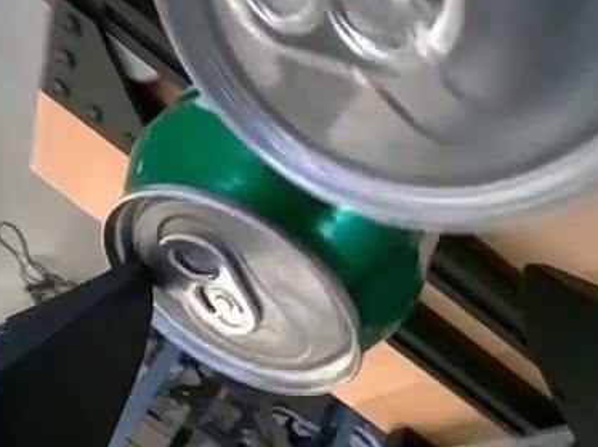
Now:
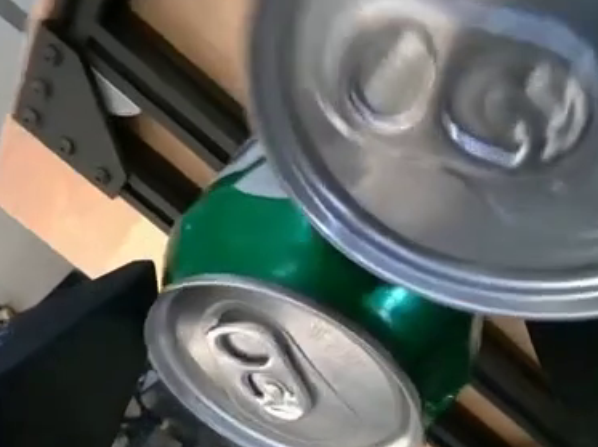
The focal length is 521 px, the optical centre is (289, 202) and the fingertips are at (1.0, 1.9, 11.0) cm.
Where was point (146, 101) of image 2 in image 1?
[161, 64]
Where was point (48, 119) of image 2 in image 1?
[74, 89]
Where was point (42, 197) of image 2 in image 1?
[79, 168]
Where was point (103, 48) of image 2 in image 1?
[119, 15]
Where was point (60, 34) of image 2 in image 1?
[77, 4]
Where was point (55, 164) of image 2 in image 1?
[86, 133]
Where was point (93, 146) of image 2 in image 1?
[117, 113]
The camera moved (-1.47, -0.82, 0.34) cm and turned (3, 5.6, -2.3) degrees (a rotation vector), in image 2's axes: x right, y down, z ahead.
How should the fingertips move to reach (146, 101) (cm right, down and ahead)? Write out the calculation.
In image 1: (161, 64)
Lens distortion: small
With the camera's turn undone = (161, 64) rotated by (-3, -5.6, 2.3) degrees = (113, 83)
Shift in x = 113 - 146 = -33 px
Pixels from centre = 113 - 289 = -176 px
Depth = (focal length * move right - pixels from centre * move ahead) / shift = (521 * (-1.47) - (-176) * 0.34) / (-33) = (-765.87 - (-59.84)) / (-33) = -706.03 / (-33) = 21.4 cm
Right of the camera = (x - centre x) * depth / focal length = (146 - 289) * 21.4 / 521 = -5.9 cm
Down from the camera = (y - centre y) * depth / focal length = (101 - 202) * 21.4 / 521 = -4.1 cm
From the fingertips = (right, down, depth) - fingertips = (-5.9, -4.1, 21.4) - (1.0, 1.9, 11.0) = (-6.9, -6.0, 10.4) cm
Between the fingers? no
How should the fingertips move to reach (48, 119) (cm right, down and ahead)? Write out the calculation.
In image 1: (74, 89)
Lens distortion: small
With the camera's turn undone = (74, 89) rotated by (-3, -5.6, 2.3) degrees = (19, 103)
Shift in x = 19 - 48 = -29 px
Pixels from centre = 19 - 289 = -270 px
Depth = (focal length * move right - pixels from centre * move ahead) / shift = (521 * (-1.47) - (-270) * 0.34) / (-29) = (-765.87 - (-91.8)) / (-29) = -674.07 / (-29) = 23.2 cm
Right of the camera = (x - centre x) * depth / focal length = (48 - 289) * 23.2 / 521 = -10.7 cm
Down from the camera = (y - centre y) * depth / focal length = (119 - 202) * 23.2 / 521 = -3.7 cm
From the fingertips = (right, down, depth) - fingertips = (-10.7, -3.7, 23.2) - (1.0, 1.9, 11.0) = (-11.7, -5.6, 12.2) cm
Between the fingers? no
